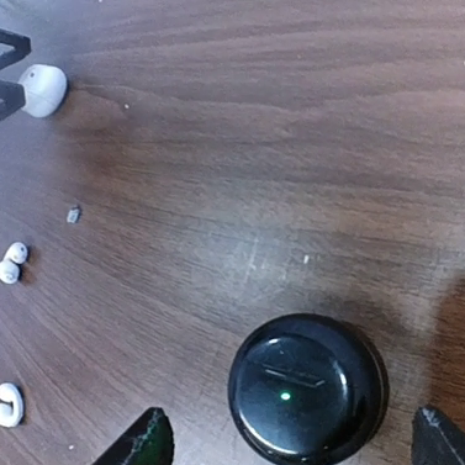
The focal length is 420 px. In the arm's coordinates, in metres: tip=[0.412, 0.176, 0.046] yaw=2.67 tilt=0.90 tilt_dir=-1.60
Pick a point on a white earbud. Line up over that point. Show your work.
White earbud: at (9, 415)
Where the gripper would land: (318, 424)
Gap right in the picture ≈ -0.209 m
Gap up in the picture ≈ -0.026 m (measured in the arm's xy plane; from this camera angle, the point appears above the landing spot)
Picture right, in the arm's axes = (cos(yaw), sin(yaw)) = (cos(2.67), sin(2.67)) = (-0.891, 0.454)
Picture up, in the arm's axes = (-sin(yaw), cos(yaw)) = (-0.454, -0.891)
Move = gap right * picture right + gap up * picture up = -0.209 * (-0.891, 0.454) + (-0.026) * (-0.454, -0.891) = (0.198, -0.072) m
Target = tip + move = (0.412, 0.176) + (0.198, -0.072) = (0.610, 0.104) m
Distance to move = sqrt(0.198^2 + (-0.072)^2) = 0.211 m
Lined up already (within 0.02 m)? 0.211 >= 0.02, so no
